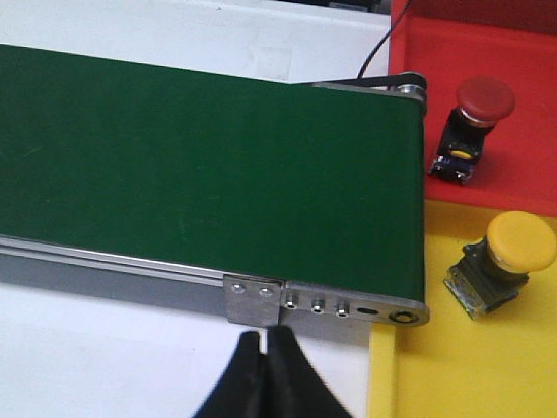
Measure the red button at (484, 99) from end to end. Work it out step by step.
Actual size ≈ 3.6 cm
Opposite edges: (458, 99), (514, 99)
Size in pixels = 514 − 458 = 56 px
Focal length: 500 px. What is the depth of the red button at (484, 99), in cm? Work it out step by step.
Depth = focal length × actual size / size in pixels = 500 × 3.6 / 56 = 32.1 cm
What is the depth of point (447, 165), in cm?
37.7
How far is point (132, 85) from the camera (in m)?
0.341
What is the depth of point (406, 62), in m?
0.463
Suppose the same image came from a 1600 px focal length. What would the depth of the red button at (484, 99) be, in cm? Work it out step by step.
Depth = focal length × actual size / size in pixels = 1600 × 3.6 / 56 = 102.9 cm
